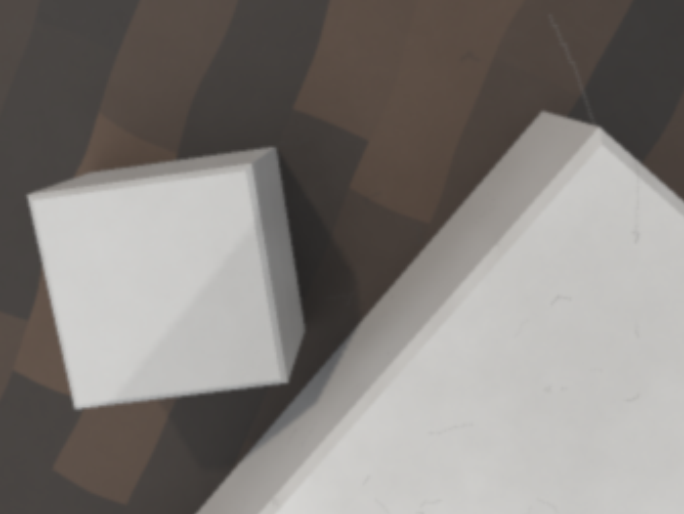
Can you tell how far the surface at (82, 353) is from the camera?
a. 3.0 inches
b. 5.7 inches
b
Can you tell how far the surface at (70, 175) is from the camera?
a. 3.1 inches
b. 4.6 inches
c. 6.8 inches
c
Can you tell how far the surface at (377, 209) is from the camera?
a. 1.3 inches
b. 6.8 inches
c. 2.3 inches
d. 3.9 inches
b
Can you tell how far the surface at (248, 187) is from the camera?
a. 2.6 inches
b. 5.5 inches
b
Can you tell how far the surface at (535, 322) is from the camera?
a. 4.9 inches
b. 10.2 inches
a
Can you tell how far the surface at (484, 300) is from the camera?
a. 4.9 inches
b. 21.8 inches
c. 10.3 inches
a
